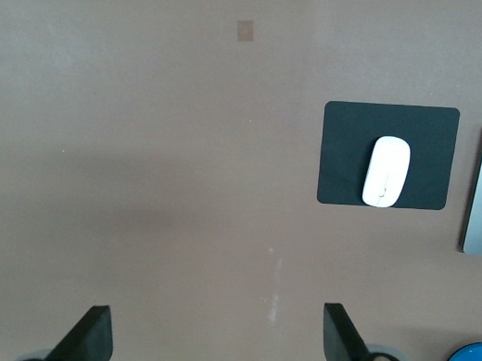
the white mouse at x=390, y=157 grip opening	0.056 metres
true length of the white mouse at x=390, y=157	0.110 metres
